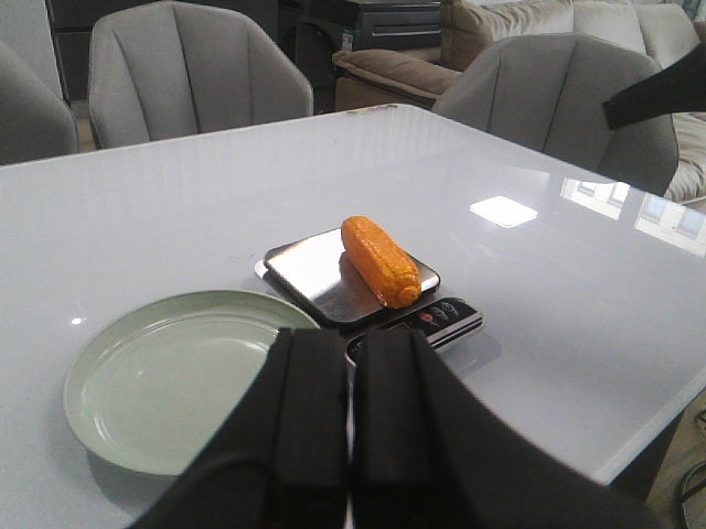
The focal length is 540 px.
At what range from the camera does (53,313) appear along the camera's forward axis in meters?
0.509

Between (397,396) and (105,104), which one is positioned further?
(105,104)

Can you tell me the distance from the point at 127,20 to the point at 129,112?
20.0 cm

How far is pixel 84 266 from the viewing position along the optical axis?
1.907 ft

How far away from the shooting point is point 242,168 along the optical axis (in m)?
0.836

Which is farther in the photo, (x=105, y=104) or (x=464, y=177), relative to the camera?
(x=105, y=104)

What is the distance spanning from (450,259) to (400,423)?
1.864ft

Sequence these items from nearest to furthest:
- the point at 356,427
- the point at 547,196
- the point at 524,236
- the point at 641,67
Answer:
the point at 356,427 → the point at 524,236 → the point at 547,196 → the point at 641,67

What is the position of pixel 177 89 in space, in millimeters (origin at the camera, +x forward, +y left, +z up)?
(1203, 391, 333)

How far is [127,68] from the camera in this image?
1.113 meters

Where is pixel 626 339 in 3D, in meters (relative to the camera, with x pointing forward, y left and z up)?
(0.533, -0.266, -0.098)

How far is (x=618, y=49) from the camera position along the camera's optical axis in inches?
41.64

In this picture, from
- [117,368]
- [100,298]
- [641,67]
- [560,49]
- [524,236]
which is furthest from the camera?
[560,49]

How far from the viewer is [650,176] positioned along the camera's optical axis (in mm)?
1024

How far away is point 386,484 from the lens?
2.88 inches

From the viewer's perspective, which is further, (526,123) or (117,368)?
(526,123)

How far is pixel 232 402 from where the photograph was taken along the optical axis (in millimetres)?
419

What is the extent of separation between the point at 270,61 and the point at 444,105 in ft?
1.333

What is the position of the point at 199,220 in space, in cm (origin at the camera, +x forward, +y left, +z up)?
(68.3, 19.5, 2.4)

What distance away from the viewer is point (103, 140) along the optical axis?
1.043 metres

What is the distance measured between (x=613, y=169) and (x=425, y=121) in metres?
0.383

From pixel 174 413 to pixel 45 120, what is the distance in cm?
78.2

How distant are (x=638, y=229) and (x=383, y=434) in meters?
0.766
